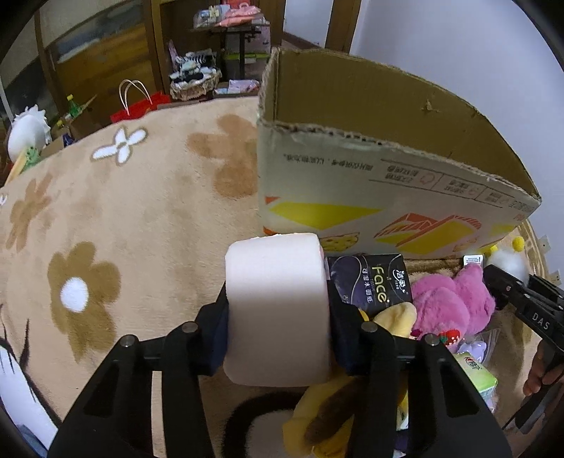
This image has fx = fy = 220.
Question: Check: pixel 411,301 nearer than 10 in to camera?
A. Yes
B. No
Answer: A

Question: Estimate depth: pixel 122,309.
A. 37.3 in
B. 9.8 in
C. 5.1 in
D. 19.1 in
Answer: C

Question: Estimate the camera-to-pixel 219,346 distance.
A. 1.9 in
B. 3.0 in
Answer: B

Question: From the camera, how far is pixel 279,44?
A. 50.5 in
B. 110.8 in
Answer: A

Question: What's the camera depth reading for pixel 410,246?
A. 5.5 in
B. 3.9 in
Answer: A

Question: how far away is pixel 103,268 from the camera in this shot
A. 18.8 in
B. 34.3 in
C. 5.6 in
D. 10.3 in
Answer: C

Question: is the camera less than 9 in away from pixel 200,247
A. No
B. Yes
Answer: B

